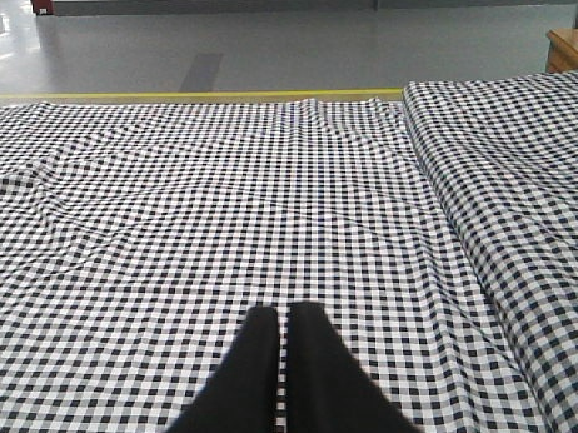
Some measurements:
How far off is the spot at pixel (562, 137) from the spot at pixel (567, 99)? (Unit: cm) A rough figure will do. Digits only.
15
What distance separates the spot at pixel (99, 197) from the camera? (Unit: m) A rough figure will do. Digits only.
1.09
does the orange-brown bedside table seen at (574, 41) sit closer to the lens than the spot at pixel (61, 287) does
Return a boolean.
false
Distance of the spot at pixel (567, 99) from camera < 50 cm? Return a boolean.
false
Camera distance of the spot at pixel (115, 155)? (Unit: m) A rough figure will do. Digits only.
1.23
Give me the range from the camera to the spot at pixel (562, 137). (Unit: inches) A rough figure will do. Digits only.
43
